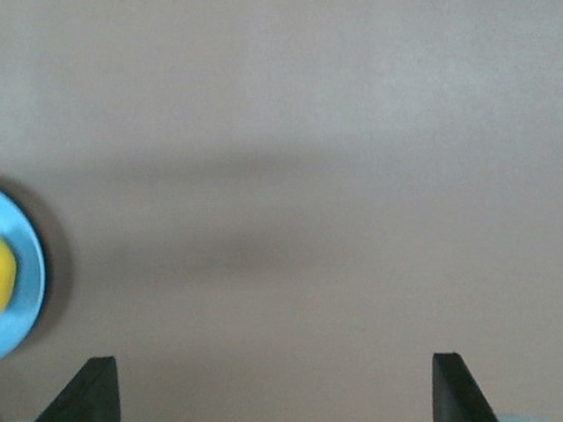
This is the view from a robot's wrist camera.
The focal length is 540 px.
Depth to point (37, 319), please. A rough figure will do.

Roughly 59 centimeters from the viewpoint.

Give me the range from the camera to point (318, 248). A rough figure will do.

Roughly 55 centimeters from the viewpoint.

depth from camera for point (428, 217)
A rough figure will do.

53 centimeters.

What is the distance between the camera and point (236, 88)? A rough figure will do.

Looks like 52 centimeters.

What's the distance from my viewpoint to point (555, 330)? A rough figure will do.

Maybe 54 centimeters.

